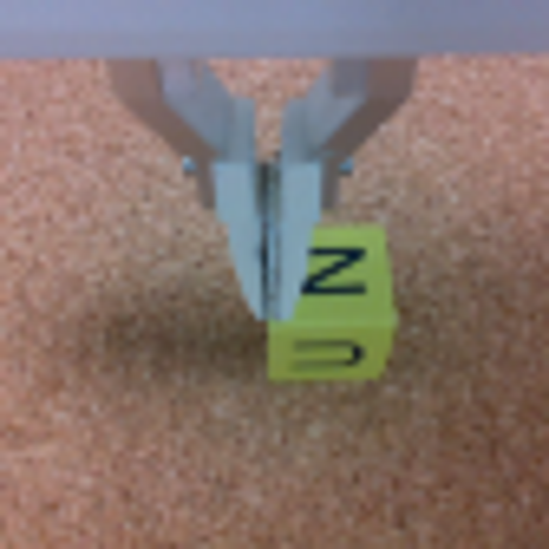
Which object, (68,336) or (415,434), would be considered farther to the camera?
(68,336)

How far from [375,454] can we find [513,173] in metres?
0.121

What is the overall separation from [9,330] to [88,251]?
37 mm

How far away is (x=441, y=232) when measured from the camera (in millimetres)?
240

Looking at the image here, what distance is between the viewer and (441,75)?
0.931 feet

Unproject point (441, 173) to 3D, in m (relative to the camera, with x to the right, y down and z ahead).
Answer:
(0.059, -0.038, 0.255)

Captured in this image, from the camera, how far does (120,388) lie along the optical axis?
21.0cm

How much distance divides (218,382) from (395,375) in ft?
0.177

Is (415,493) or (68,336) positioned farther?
(68,336)

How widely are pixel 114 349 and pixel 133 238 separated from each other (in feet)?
0.144

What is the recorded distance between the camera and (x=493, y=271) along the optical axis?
23.1 centimetres

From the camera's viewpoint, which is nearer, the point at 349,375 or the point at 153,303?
the point at 349,375

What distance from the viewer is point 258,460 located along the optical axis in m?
0.197

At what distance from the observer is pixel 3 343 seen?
220 millimetres

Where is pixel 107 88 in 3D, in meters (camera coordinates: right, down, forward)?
(-0.071, -0.078, 0.285)

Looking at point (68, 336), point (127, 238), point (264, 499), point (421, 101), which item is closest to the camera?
point (264, 499)

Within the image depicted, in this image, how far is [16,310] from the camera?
0.744ft

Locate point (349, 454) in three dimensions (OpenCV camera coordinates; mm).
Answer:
(20, 51, 197)

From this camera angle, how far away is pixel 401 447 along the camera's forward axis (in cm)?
19.8

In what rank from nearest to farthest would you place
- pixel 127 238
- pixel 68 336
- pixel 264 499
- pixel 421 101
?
pixel 264 499
pixel 68 336
pixel 127 238
pixel 421 101

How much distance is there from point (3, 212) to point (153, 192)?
5.4cm

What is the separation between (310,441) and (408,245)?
78 mm

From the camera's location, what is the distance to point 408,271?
23.1cm
